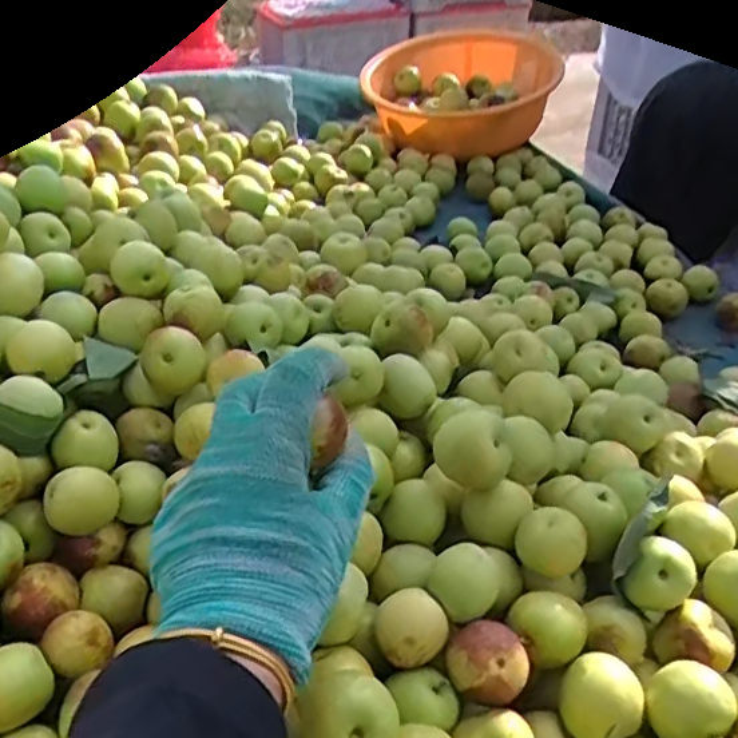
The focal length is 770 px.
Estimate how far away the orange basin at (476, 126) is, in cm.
106.1
